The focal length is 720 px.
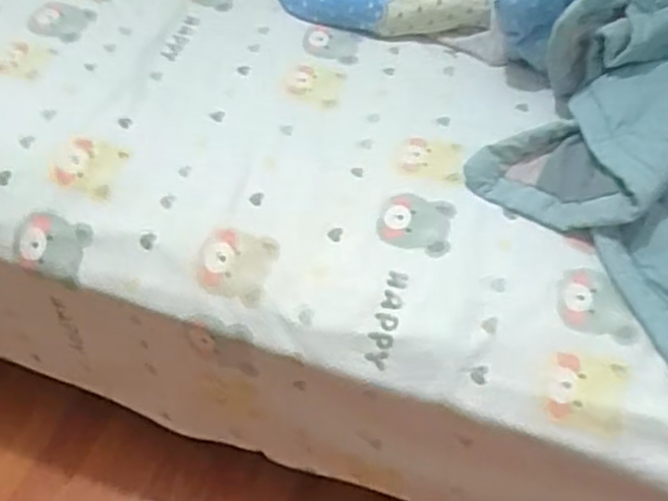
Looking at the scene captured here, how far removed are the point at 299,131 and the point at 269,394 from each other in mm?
367

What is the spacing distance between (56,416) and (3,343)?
10.26 inches

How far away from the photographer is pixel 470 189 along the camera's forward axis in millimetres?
939

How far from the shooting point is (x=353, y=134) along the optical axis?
1029 mm

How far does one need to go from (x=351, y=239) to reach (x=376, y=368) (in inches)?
6.40

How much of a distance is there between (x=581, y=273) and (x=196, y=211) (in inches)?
19.16

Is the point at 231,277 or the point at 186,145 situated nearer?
the point at 231,277

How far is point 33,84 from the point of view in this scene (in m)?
1.079

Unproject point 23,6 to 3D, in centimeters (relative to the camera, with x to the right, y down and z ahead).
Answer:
(-51.3, -40.9, 121.0)

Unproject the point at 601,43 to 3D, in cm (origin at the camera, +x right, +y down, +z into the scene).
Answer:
(38.4, -29.7, 98.0)

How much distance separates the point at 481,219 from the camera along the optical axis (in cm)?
91.2

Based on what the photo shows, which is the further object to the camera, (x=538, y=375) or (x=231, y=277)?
(x=231, y=277)

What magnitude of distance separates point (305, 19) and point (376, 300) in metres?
0.588

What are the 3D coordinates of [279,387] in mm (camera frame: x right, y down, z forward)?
(-62, 163, 906)

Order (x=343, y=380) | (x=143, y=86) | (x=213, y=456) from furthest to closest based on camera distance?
(x=213, y=456)
(x=143, y=86)
(x=343, y=380)

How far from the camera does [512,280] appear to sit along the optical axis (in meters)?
0.857

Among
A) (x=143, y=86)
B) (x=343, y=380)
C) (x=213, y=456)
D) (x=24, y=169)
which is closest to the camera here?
(x=343, y=380)

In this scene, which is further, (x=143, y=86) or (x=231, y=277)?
(x=143, y=86)

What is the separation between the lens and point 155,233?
91.3 centimetres

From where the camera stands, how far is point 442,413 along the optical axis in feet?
2.741

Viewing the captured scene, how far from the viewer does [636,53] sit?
1.003 meters

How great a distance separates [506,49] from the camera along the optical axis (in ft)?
3.517

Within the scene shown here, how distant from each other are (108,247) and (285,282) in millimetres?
227
